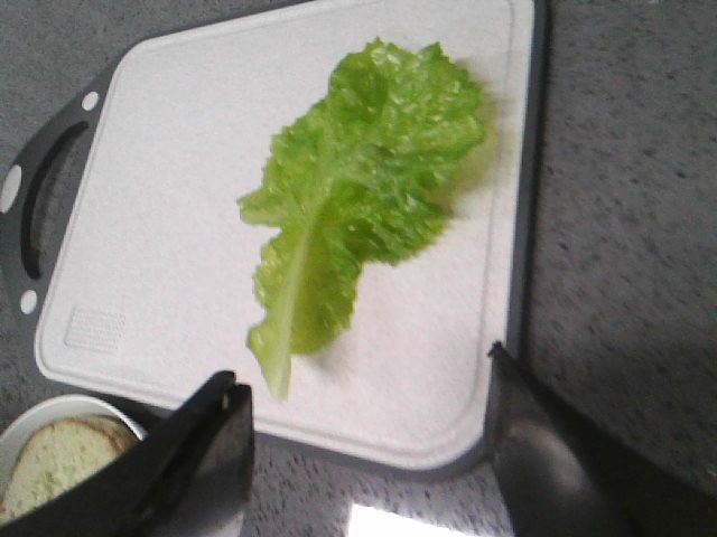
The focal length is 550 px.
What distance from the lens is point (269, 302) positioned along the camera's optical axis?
0.856ft

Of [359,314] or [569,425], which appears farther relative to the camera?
[359,314]

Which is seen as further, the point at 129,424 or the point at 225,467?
the point at 129,424

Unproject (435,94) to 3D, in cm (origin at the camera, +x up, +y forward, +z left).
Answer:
(6.9, 23.7, -3.4)

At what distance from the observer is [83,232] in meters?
0.370

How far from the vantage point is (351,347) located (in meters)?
0.247

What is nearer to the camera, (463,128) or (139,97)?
(463,128)

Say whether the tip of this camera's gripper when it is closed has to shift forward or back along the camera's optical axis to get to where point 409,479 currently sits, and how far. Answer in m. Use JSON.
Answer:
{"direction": "forward", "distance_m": 0.101}

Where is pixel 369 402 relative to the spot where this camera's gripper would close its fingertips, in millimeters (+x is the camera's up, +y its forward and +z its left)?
(-30, 118, -3)

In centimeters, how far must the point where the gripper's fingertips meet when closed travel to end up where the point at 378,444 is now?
11.9

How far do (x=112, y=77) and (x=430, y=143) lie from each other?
28.8 centimetres

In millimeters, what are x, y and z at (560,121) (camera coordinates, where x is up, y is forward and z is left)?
(58, 241, -89)

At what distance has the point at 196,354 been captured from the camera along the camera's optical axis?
29.0 centimetres

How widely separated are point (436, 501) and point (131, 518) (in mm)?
173

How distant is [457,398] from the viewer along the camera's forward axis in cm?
21.7

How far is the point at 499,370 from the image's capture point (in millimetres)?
107

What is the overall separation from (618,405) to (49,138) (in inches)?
16.03

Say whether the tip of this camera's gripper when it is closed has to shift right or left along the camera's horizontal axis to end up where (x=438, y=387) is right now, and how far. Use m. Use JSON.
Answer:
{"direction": "right", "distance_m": 0.031}

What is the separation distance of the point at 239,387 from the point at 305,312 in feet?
0.458

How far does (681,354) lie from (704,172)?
0.227 ft

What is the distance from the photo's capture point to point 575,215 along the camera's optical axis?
0.225 m

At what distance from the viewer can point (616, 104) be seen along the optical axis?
9.15 inches

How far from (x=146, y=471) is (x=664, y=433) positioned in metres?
0.176

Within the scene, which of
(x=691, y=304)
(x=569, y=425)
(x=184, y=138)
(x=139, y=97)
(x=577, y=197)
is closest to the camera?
(x=569, y=425)

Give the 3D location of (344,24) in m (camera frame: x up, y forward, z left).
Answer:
(0.132, 0.317, 0.006)

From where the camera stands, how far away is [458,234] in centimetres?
23.9

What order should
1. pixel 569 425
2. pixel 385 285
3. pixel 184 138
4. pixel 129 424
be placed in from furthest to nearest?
pixel 184 138 → pixel 129 424 → pixel 385 285 → pixel 569 425
